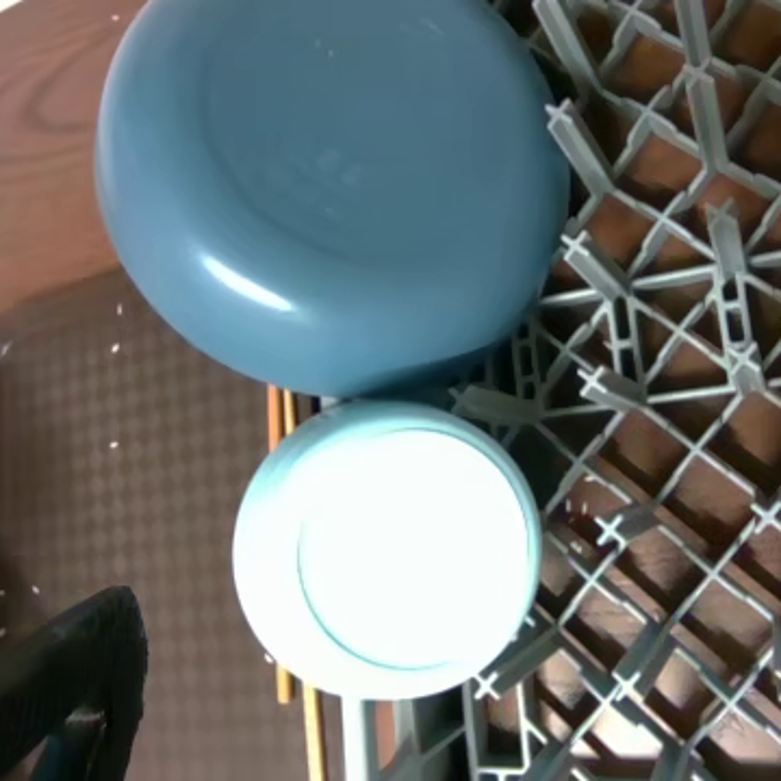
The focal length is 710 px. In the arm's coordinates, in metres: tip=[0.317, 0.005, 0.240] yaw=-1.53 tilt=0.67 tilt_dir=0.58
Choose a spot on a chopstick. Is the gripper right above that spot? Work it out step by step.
Chopstick: pixel (313, 712)
Going straight down, the gripper lands at: (696, 530)
Offset right in the picture ≈ -0.203 m
Offset up in the picture ≈ -0.104 m
Picture right, in the arm's axes = (cos(yaw), sin(yaw)) = (cos(-1.53), sin(-1.53)) = (0.041, -0.999)
Picture up, in the arm's axes = (-sin(yaw), cos(yaw)) = (0.999, 0.041)
Move = offset right × picture right + offset up × picture up = -0.203 × (0.041, -0.999) + (-0.104) × (0.999, 0.041) = (-0.112, 0.199) m
Target = tip + move = (0.317, 0.005) + (-0.112, 0.199) = (0.205, 0.204) m
Length of the move = √((-0.112)² + 0.199²) = 0.228 m
Lined up (within 0.02 m)? 0.228 ≥ 0.02, so no
